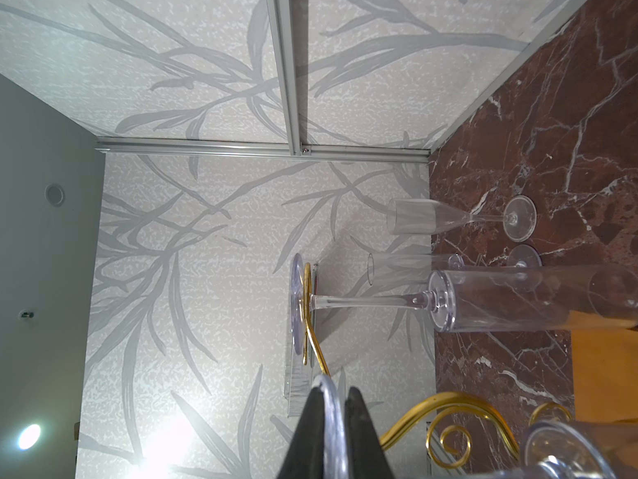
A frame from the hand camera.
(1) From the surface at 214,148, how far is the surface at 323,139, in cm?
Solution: 32 centimeters.
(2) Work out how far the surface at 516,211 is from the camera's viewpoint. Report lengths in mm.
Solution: 439 millimeters.
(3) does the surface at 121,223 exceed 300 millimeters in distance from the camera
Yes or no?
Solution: Yes.
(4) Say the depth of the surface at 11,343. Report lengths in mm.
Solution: 1669 millimeters.
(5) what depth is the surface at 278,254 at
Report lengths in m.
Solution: 0.82 meters.
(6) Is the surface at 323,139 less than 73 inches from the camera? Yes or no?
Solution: Yes.
